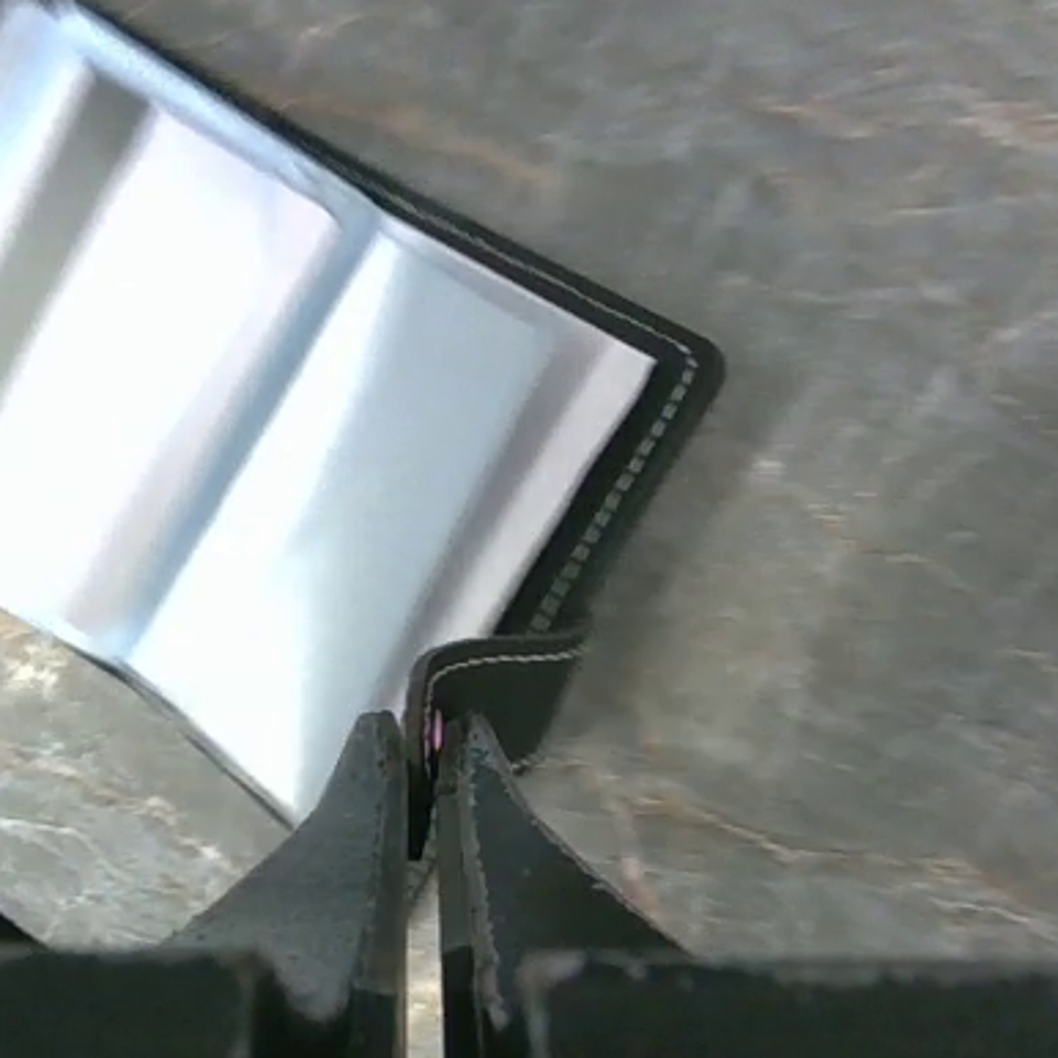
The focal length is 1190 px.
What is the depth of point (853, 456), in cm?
20.4
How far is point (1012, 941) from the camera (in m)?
0.21
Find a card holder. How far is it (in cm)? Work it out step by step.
Pixel: (239, 415)
Opposite edges: (99, 660), (370, 168)
Apparent size = sqrt((370 - 99)^2 + (660 - 168)^2) = 562 px
True size: about 10.3 cm
Depth = focal length * true size / apparent size = 1190 * 10.3 / 562 = 21.8 cm
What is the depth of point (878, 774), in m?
0.21
